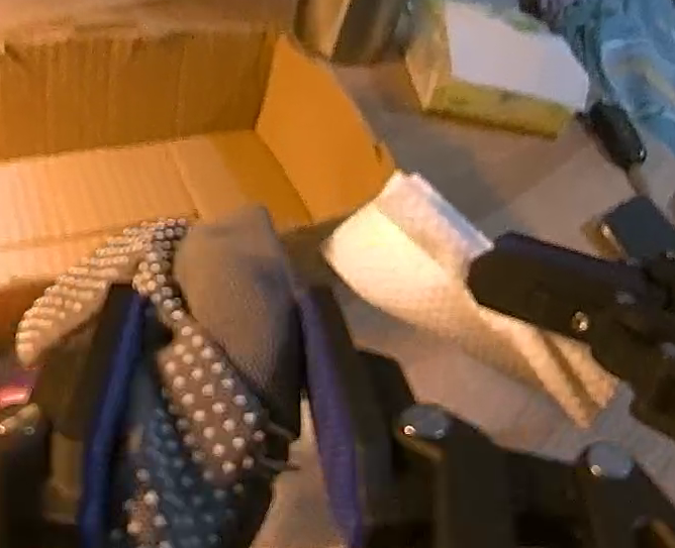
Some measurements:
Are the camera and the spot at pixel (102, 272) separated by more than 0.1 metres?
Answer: Yep.
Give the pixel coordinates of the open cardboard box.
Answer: (60, 195)
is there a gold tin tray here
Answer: Nope.
